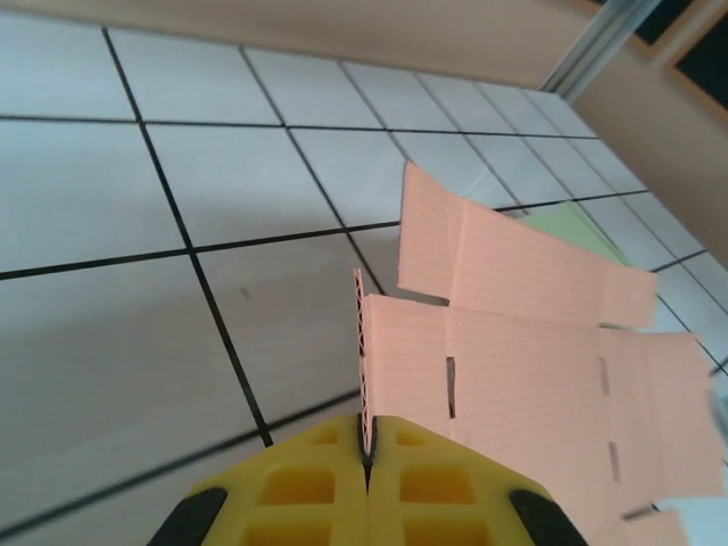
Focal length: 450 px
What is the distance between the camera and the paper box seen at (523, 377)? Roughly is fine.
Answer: The paper box seen at (523, 377) sits about 186 mm away.
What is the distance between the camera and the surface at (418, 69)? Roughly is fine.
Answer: 529 mm from the camera.
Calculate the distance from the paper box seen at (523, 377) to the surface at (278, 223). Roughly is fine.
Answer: Close to 163 mm.
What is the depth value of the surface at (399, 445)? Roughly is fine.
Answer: Roughly 79 mm from the viewpoint.
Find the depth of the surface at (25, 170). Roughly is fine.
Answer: 220 mm or so.
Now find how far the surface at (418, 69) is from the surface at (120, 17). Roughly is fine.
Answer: My estimate is 321 mm.
